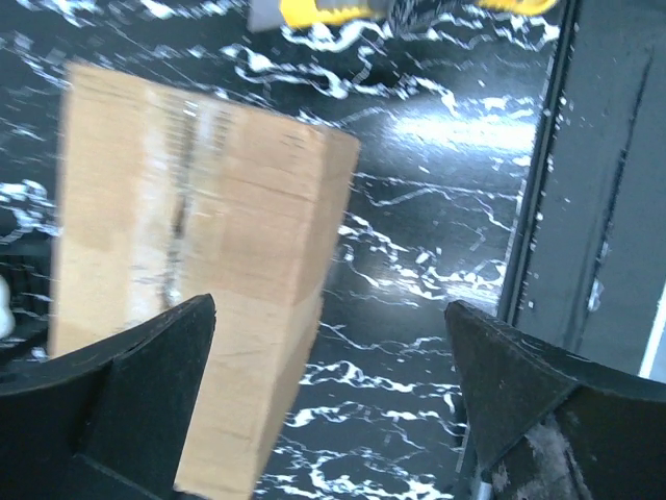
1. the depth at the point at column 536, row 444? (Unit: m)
about 0.085 meters
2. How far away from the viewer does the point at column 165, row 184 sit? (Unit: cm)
about 22.3 centimeters
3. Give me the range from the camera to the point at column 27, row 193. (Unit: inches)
about 17.2 inches
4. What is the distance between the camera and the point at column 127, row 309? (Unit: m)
about 0.245 meters
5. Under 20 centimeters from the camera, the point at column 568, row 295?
no
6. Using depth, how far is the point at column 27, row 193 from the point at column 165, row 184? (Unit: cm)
about 32.4 centimeters
